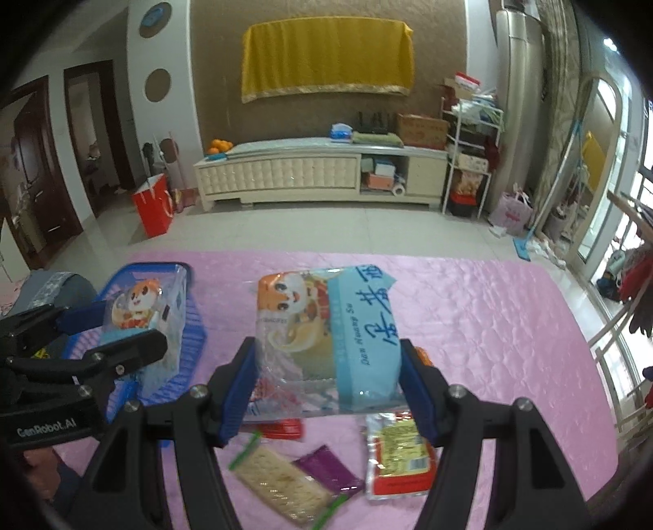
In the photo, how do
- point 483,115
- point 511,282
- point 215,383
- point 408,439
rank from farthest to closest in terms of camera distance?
point 483,115
point 511,282
point 408,439
point 215,383

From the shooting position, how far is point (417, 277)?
469 millimetres

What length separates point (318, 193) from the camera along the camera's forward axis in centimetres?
158.3

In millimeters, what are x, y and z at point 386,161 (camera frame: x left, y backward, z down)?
(-385, -1475, -756)

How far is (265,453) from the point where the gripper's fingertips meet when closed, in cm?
20.9

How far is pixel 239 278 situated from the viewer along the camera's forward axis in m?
0.479

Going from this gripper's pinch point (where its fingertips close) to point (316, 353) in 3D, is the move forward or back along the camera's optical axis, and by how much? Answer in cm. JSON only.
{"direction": "back", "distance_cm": 2.4}

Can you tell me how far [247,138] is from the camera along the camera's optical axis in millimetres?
1657

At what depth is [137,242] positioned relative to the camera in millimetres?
1439

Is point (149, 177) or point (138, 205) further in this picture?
point (149, 177)

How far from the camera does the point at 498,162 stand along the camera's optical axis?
1239 mm

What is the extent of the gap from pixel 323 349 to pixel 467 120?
65.54 inches

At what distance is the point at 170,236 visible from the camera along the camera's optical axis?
4.798 feet

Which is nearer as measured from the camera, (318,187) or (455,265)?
(455,265)

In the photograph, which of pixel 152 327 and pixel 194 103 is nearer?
pixel 152 327

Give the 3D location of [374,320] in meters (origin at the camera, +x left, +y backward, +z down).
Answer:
(-0.021, -0.113, 0.020)

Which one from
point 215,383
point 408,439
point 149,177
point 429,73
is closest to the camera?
point 215,383

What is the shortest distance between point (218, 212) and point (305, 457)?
1.741 meters

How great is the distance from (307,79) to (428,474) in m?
1.903

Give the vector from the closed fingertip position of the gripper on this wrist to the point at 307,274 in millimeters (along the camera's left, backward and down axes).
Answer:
(12, -2, -38)

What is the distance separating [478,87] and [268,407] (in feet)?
6.534

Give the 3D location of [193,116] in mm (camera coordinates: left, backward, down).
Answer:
(1062, -1462, -1274)

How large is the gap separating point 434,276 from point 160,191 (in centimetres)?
179.1

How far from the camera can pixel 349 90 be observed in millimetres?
1329

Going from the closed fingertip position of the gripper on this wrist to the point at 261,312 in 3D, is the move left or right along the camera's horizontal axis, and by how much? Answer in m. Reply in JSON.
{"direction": "left", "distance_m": 0.033}

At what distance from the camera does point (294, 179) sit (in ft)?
5.025

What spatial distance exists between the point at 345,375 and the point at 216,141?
1.848 m
